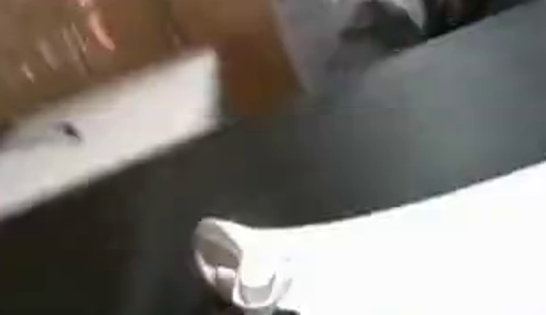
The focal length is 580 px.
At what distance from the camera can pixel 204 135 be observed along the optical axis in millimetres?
628

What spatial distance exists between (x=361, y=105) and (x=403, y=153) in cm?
11.8

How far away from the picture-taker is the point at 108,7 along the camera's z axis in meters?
1.309

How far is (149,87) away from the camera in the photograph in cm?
103.4

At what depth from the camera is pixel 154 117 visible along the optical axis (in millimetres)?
836

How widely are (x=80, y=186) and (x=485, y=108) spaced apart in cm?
43.6

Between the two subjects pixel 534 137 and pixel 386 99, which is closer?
pixel 534 137

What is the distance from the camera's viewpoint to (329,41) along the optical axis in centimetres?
414.3

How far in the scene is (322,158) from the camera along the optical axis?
460mm

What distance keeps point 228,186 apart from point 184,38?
90.1 cm

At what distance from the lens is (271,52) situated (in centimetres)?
112.8

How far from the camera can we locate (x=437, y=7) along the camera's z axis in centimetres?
193.9

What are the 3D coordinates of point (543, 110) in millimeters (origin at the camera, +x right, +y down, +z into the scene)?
(172, -30, 390)

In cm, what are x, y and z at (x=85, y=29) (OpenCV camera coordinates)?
(-43.5, -29.6, 132.7)

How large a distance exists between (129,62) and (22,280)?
932 millimetres

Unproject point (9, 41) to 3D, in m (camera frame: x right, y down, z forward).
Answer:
(-0.621, -0.272, 1.332)

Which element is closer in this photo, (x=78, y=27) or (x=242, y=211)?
(x=242, y=211)

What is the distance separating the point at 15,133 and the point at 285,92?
56.8 cm

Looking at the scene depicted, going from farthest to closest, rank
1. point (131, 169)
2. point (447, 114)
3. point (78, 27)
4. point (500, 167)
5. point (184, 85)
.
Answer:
point (78, 27), point (184, 85), point (131, 169), point (447, 114), point (500, 167)

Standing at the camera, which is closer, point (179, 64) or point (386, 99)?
point (386, 99)

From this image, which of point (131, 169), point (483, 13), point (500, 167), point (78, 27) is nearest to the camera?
point (500, 167)

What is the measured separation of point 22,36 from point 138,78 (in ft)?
1.235

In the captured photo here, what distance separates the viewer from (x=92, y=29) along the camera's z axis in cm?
132.7
